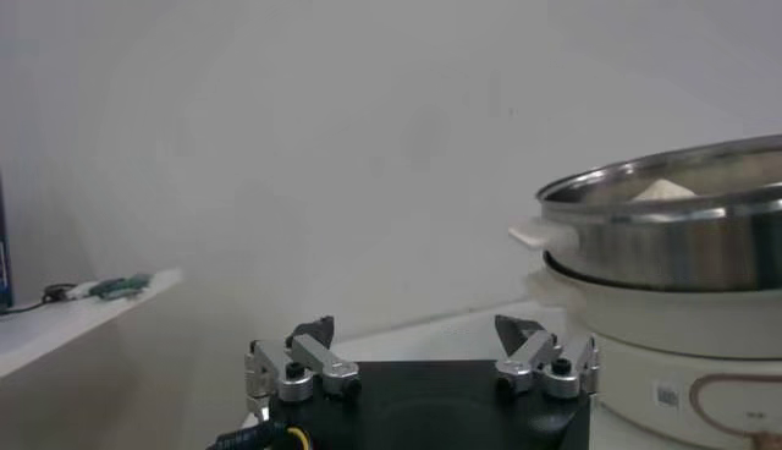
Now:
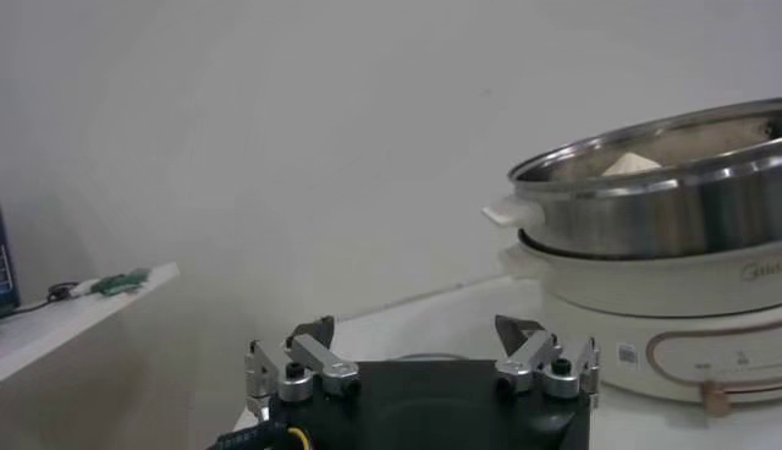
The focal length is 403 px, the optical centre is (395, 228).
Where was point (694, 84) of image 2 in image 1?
[722, 115]
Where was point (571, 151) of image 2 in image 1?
[602, 174]
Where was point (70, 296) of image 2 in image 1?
[66, 298]
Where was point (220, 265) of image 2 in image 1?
[224, 275]
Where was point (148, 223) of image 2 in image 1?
[154, 226]
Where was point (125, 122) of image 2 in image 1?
[138, 122]
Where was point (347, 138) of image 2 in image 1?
[364, 151]
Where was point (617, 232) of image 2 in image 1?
[663, 261]
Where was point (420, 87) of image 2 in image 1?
[442, 103]
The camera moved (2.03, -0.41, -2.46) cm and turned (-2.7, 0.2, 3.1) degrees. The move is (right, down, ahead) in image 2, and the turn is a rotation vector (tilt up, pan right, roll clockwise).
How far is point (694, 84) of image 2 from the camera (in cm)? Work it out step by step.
Same point in image 1: (722, 115)
Lens distortion: small
With the camera's turn undone = (722, 115) rotated by (2.7, -0.2, -3.1) degrees = (718, 77)
Disparity in x = 718 - 694 = 24 px
Pixels from centre = 718 - 395 = 323 px
Depth = (focal length * move right - pixels from centre * move ahead) / disparity = (403 * 2.03 - 323 * (-2.46)) / 24 = (818.09 - (-794.58)) / 24 = 1612.67 / 24 = 67.2 cm
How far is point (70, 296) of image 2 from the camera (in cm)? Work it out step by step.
Same point in image 1: (66, 298)
Lens distortion: small
With the camera's turn undone = (66, 298) rotated by (2.7, -0.2, -3.1) degrees = (70, 296)
Disparity in x = 70 - 70 = 0 px, too small to triangulate
Estimated depth ≈ 58.5 cm
